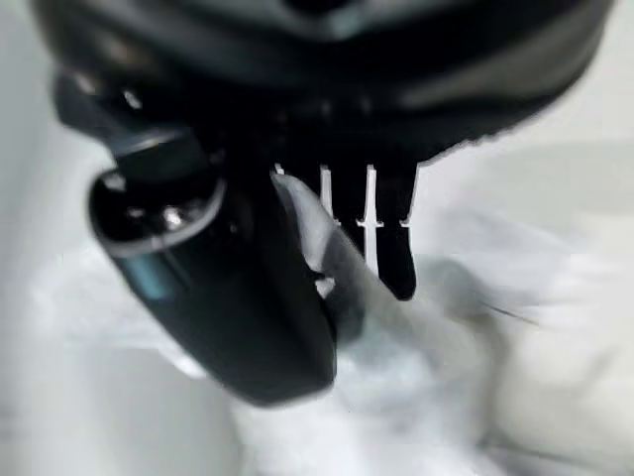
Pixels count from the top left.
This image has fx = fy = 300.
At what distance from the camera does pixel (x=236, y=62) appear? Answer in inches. 2.0 in
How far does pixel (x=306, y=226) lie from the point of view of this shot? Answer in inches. 3.7 in
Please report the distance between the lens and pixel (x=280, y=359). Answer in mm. 79 mm
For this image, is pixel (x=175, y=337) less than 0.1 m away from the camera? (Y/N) Y
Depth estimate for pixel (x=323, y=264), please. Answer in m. 0.097 m
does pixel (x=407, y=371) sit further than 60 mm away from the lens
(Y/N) Y
